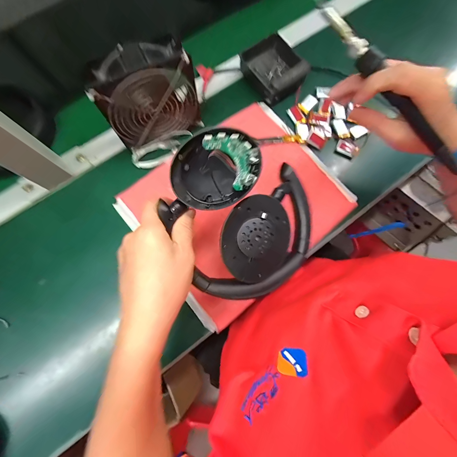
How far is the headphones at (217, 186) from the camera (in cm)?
23.1
